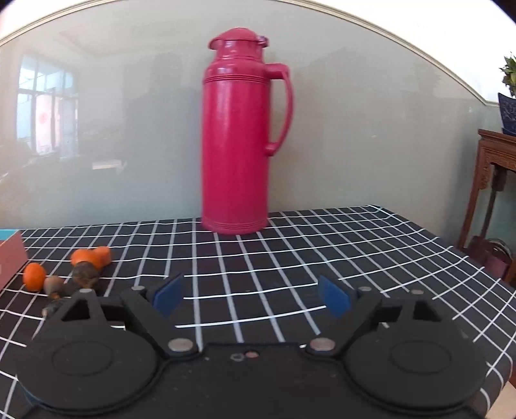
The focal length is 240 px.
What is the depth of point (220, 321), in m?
0.234
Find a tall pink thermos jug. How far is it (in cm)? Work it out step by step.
Location: (237, 135)
Opposite edges: (201, 130), (288, 132)
Span in pixels = sqrt((288 - 201)^2 + (132 - 130)^2) = 87 px
Actual span ≈ 15.4 cm
Depth = focal length * actual span / span in pixels = 240 * 15.4 / 87 = 42.5 cm
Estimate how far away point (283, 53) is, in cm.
45.5
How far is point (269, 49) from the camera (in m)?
0.445
